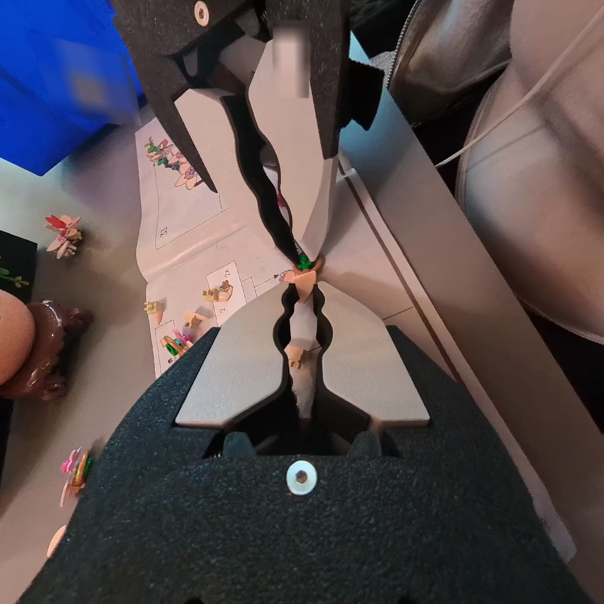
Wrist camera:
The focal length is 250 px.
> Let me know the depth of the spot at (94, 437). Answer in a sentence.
I'd estimate 18 cm.
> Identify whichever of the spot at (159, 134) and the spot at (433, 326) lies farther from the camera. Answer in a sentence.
The spot at (159, 134) is further.
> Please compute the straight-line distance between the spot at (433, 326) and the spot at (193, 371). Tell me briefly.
Approximately 11 cm.
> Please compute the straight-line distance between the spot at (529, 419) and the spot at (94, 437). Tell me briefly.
26 cm
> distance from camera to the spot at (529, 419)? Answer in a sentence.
That's 10 cm.
